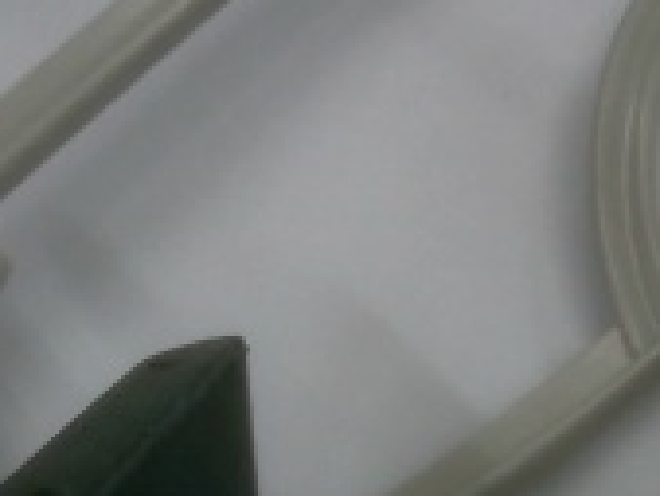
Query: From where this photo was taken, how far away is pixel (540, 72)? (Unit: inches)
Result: 5.6in
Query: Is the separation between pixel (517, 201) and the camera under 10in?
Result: Yes
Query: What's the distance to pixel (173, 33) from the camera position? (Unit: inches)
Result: 5.8in
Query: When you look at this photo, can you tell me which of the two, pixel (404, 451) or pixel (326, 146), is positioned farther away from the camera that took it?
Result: Pixel (326, 146)
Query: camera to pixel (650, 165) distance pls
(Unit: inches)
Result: 5.0in
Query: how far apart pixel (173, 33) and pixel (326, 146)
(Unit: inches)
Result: 1.2in
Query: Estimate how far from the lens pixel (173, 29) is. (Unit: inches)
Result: 5.8in
